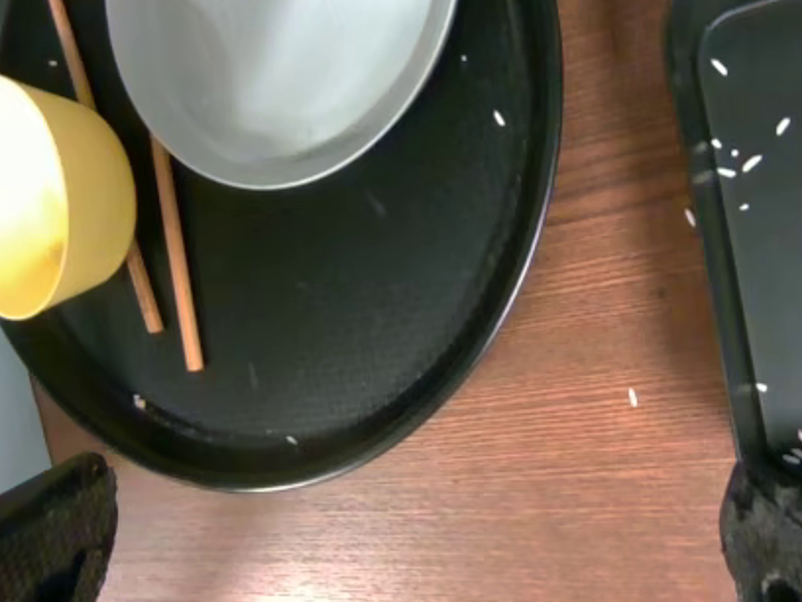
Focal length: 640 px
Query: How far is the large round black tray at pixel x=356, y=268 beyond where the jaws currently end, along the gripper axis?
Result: About 19.1 cm.
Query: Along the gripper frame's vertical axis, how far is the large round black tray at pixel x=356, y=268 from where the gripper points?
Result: You'd move 5.5 cm down.
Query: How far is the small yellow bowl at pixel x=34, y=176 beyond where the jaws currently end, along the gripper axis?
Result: About 27.4 cm.
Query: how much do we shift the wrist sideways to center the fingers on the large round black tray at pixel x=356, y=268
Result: Something like 2.8 cm to the left.
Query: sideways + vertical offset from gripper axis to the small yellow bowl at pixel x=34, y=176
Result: It's 21.9 cm to the left and 3.7 cm down.
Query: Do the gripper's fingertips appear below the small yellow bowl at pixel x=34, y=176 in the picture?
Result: Yes.
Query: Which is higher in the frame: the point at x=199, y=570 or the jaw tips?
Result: The jaw tips are higher in the frame.
